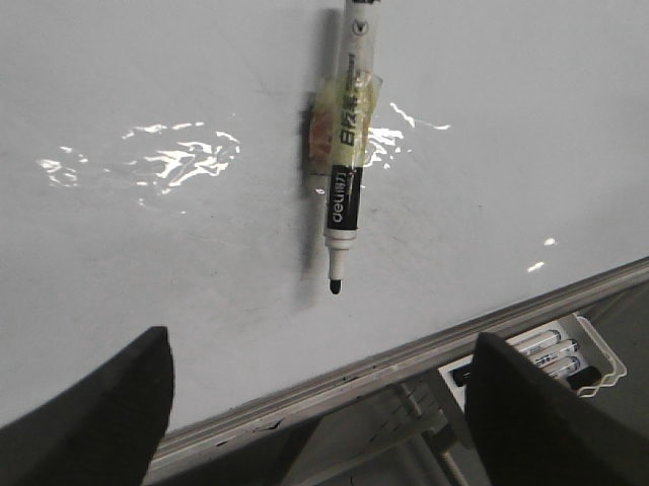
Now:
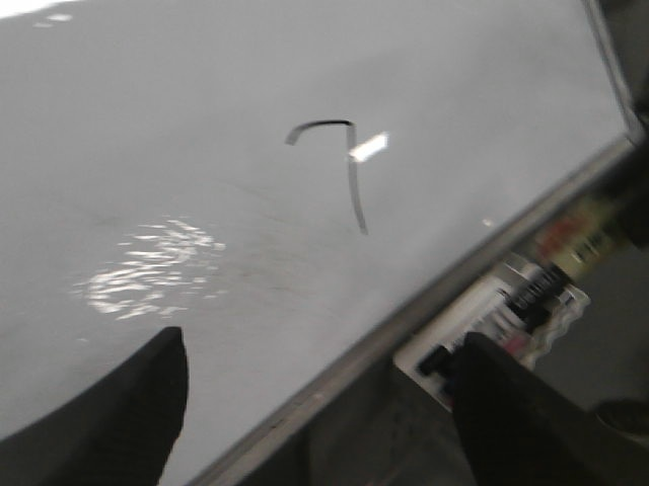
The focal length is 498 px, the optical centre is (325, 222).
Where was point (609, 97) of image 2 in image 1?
out of view
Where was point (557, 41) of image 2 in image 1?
out of view
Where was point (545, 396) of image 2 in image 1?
on the gripper
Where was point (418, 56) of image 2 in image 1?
[625, 84]
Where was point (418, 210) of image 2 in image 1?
[556, 240]
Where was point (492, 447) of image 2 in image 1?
on the gripper
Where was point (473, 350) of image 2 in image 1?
on the gripper
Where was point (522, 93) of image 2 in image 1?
out of view
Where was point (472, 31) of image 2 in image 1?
out of view
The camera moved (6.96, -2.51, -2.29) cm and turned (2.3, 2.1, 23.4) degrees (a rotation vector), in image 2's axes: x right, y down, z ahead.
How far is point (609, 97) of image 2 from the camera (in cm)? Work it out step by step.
Match in image 1: out of view, so can't triangulate
Estimated depth ≈ 49.9 cm
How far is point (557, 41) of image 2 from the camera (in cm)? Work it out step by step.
Match in image 1: out of view, so can't triangulate
Estimated depth ≈ 46.4 cm
